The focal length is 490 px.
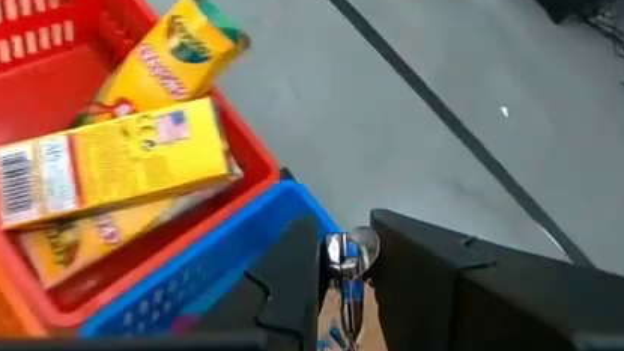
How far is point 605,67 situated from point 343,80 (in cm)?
139.9

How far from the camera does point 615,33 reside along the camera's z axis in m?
2.32

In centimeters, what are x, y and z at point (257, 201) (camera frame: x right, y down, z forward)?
(-2.4, 1.1, 21.8)

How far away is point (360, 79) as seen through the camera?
1544 millimetres

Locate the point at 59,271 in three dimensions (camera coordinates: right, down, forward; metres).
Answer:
(-0.107, 0.041, 0.207)

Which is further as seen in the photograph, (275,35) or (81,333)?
(275,35)

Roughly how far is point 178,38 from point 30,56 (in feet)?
0.31

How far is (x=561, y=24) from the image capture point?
7.216 ft

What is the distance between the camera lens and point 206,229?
20.1 cm

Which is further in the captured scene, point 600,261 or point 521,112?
point 521,112

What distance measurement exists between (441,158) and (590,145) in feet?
2.36

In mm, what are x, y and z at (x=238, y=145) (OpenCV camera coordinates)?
(-35, -14, 230)

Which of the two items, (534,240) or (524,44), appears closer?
(534,240)

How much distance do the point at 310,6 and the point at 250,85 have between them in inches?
17.12

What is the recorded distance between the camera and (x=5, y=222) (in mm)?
197

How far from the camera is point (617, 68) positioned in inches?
87.32

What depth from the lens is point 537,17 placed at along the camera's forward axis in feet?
7.04

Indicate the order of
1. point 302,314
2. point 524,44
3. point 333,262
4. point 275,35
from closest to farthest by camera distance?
1. point 302,314
2. point 333,262
3. point 275,35
4. point 524,44

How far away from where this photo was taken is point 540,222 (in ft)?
5.17

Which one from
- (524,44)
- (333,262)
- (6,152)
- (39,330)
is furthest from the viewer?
(524,44)

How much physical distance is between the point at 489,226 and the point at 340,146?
1.701 feet

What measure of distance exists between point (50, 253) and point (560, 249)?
5.337 ft

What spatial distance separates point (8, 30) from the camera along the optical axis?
0.23m
